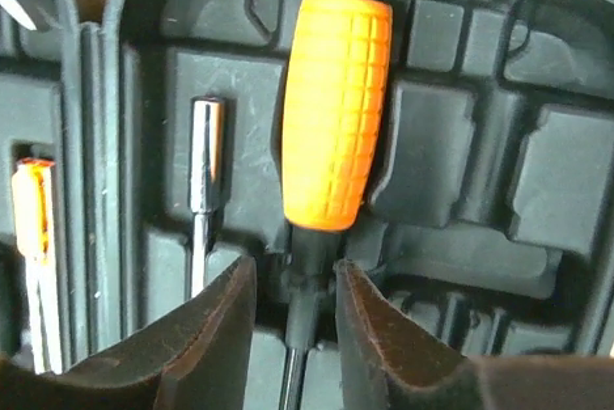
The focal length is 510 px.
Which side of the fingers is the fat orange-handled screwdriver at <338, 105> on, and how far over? Right 1.2 cm
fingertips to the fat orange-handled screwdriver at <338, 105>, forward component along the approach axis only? ~2.3 cm
